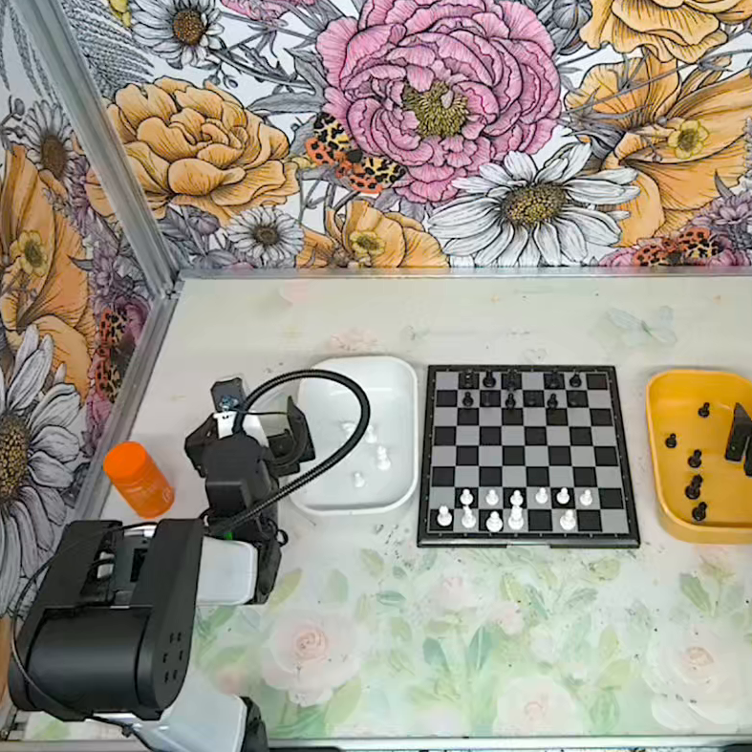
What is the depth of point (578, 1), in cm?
94.4
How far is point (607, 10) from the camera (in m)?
0.95
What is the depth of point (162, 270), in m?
1.26
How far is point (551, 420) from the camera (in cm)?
103.8
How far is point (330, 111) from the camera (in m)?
1.05
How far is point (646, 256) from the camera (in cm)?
128.3
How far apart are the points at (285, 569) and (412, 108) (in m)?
0.66
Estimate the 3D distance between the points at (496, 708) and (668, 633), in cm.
22.2
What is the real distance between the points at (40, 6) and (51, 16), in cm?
2.0
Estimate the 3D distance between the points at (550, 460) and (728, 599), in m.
0.28
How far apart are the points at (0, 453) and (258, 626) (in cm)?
36.7
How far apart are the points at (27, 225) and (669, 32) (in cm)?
86.8
